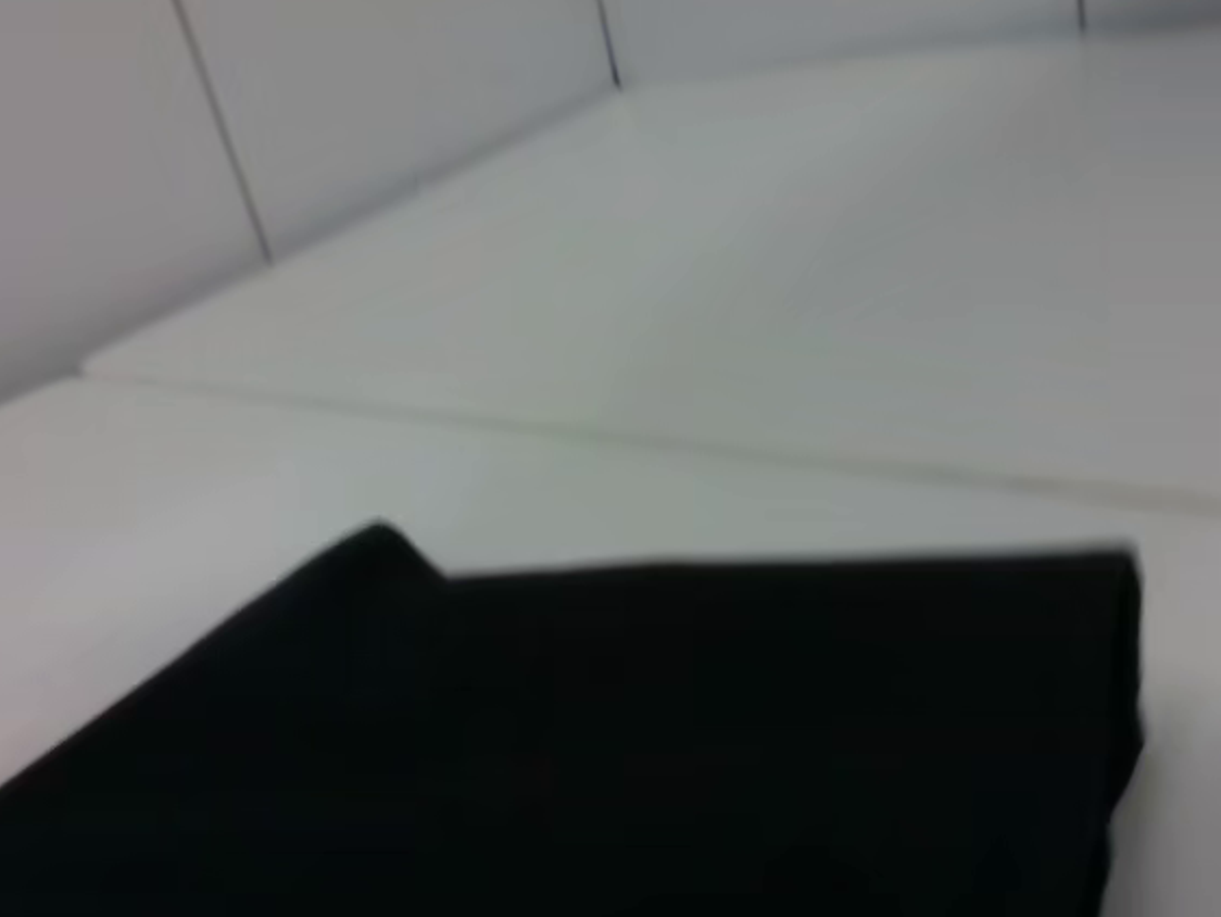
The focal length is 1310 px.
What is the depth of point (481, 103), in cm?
105.9
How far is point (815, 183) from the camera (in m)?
0.834
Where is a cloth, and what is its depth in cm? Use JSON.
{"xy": [546, 776], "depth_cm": 32.5}
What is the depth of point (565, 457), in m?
0.532
